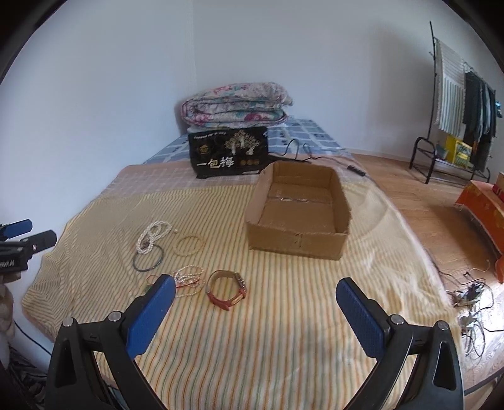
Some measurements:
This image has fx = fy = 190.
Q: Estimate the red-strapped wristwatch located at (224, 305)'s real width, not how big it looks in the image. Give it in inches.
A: 2.2
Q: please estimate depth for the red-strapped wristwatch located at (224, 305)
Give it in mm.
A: 242
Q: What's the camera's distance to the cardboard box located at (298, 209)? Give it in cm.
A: 41.0
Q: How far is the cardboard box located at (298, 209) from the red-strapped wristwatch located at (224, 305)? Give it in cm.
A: 25.5
